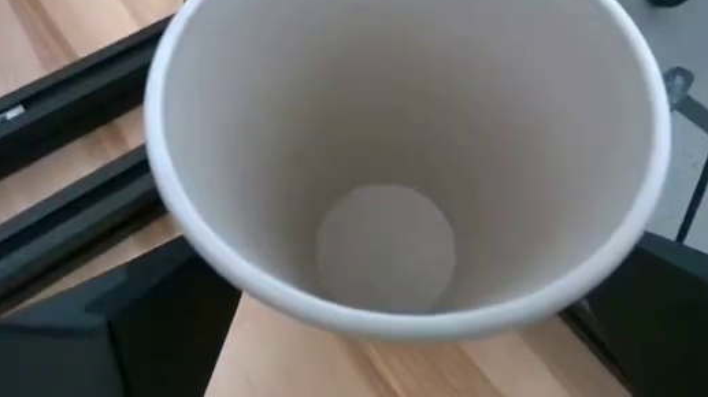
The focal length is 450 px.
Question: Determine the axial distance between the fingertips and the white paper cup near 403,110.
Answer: About 1.9 centimetres, forward only.

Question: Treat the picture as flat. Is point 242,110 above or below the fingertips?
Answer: In the picture, point 242,110 is above the fingertips.

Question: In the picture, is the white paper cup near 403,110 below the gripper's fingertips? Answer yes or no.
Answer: No.

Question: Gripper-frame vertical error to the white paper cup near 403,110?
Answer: Go 2.6 centimetres up.

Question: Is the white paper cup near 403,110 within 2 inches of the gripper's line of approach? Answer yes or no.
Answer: yes

